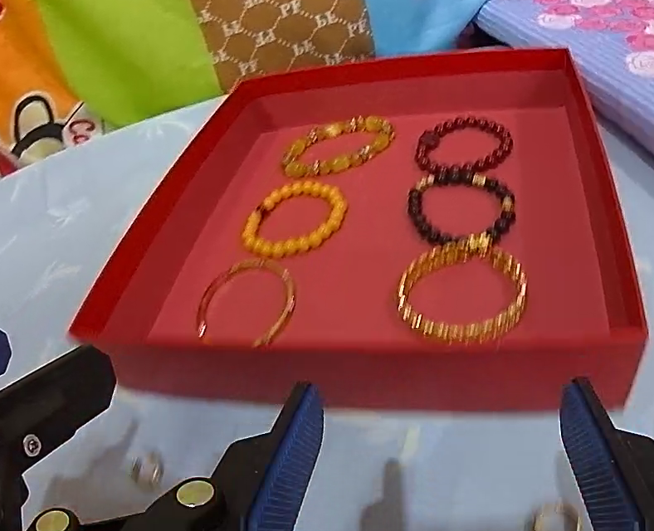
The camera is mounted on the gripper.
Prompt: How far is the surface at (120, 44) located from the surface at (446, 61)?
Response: Around 28.9 centimetres

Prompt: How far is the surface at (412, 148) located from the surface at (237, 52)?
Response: Around 19.4 centimetres

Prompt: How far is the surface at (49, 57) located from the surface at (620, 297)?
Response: Around 49.9 centimetres

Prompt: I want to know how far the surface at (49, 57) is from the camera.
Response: Around 41.3 centimetres

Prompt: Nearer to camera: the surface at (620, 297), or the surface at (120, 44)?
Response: The surface at (620, 297)

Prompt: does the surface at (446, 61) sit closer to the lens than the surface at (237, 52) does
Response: Yes

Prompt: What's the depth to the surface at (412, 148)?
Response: Around 33.1 centimetres

